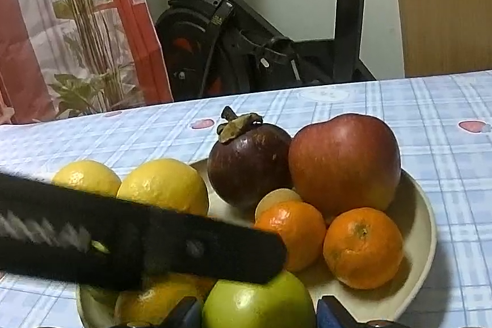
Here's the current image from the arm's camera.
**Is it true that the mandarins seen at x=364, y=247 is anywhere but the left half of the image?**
yes

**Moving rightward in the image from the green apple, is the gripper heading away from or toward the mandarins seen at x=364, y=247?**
toward

